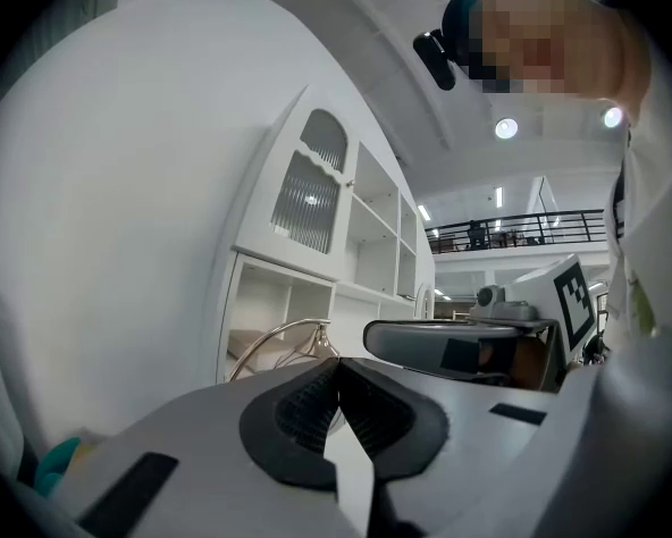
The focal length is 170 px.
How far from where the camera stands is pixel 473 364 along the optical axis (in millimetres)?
79

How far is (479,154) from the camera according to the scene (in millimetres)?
3788

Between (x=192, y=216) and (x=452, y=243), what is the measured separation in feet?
18.626

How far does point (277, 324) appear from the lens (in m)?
0.606

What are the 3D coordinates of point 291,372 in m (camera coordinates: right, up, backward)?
(-0.025, -0.057, -0.084)

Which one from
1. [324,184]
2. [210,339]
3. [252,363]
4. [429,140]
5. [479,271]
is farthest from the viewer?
[429,140]

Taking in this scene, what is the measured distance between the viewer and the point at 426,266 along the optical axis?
208.5cm

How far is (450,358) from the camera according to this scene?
8.6cm

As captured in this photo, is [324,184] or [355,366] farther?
[324,184]

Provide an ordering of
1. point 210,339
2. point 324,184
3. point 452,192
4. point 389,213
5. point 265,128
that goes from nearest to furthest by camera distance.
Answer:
point 210,339 < point 324,184 < point 265,128 < point 389,213 < point 452,192

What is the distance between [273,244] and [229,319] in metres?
0.177

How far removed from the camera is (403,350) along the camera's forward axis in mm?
99

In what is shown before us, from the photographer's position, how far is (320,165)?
467mm

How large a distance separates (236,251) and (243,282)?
0.836ft

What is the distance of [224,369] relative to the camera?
10.65 inches

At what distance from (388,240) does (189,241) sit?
848 mm

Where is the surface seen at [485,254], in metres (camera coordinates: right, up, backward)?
(3.651, 0.373, -3.412)

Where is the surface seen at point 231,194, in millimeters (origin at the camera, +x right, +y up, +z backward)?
(-358, 256, -510)

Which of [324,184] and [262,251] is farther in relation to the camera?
[324,184]

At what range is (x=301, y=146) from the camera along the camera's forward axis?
419 mm

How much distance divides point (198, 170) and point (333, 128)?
0.487 meters

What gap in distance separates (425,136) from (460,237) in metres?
3.248

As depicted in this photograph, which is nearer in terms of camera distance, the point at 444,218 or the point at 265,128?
the point at 265,128
